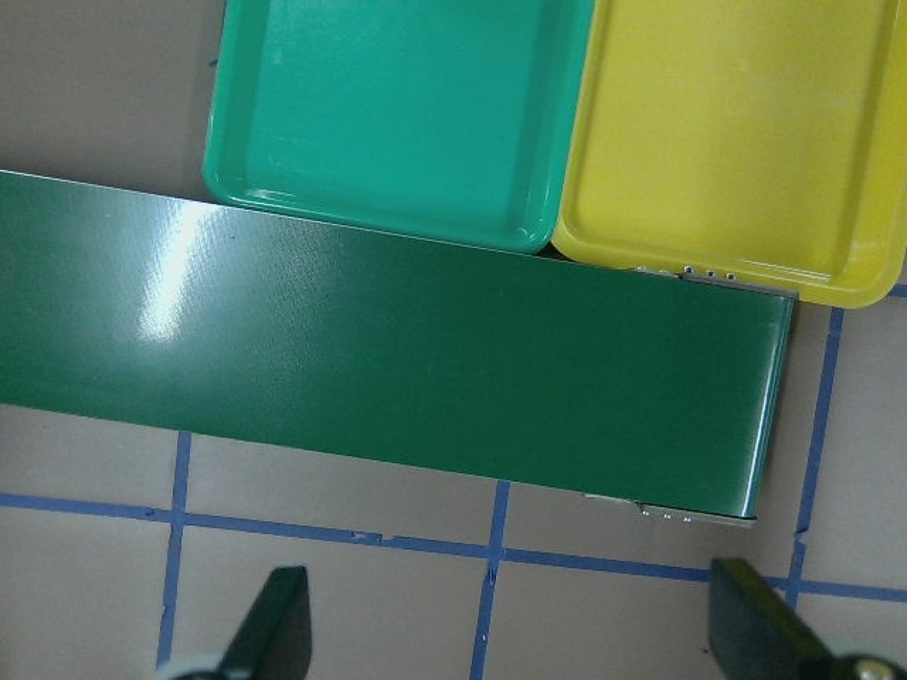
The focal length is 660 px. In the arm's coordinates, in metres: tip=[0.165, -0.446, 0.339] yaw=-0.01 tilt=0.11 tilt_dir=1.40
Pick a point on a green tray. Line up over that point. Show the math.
Green tray: at (417, 119)
Where the gripper would land: (469, 427)
Offset right in the image ≈ -0.030 m
Offset up in the image ≈ 0.221 m
Image right, in the arm's axes = (cos(yaw), sin(yaw)) = (cos(-0.01), sin(-0.01)) = (1.000, -0.010)
Image up, in the arm's axes = (-sin(yaw), cos(yaw)) = (0.010, 1.000)
Move = offset right × image right + offset up × image up = -0.030 × (1.000, -0.010) + 0.221 × (0.010, 1.000) = (-0.028, 0.221) m
Goal = tip + move = (0.165, -0.446) + (-0.028, 0.221) = (0.137, -0.225) m
Length of the move = √((-0.028)² + 0.221²) = 0.223 m
Already lined up (within 0.02 m)? 0.223 ≥ 0.02, so no
